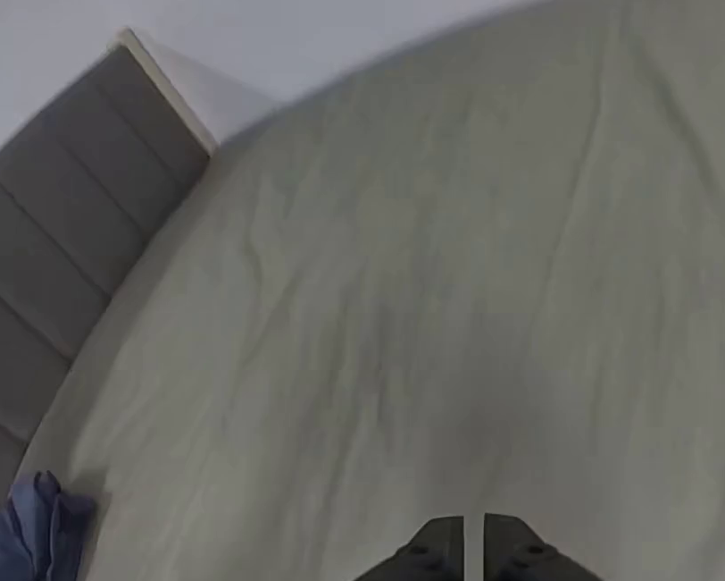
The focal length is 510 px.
In camera coordinates, the spot at pixel [316, 241] has a depth of five hundred seventy millimetres.
In camera coordinates, the spot at pixel [636, 440] has a depth of two hundred thirty-six millimetres.
Along the camera's viewing axis, the spot at pixel [358, 410] is three hundred sixty-six millimetres out.
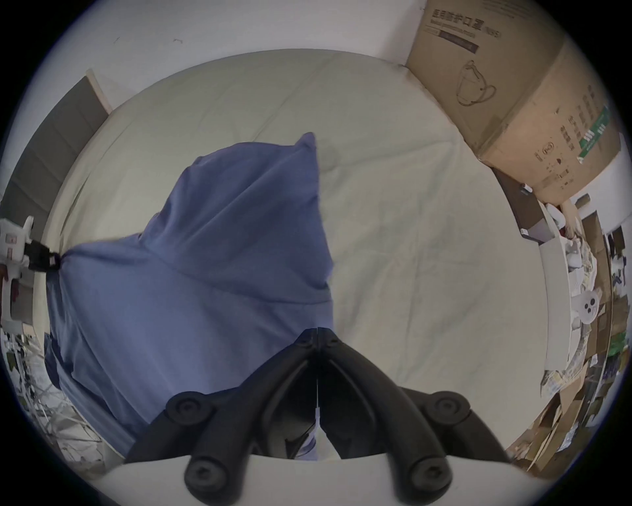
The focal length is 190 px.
In camera coordinates, the spot at pixel [436, 274] has a depth of one hundred sixty-seven millimetres.
In camera coordinates, the spot at pixel [151, 233] has a depth of one hundred fifty-five millimetres.
Along the camera's viewing axis, the spot at pixel [370, 312] is one hundred fifty-two millimetres out.
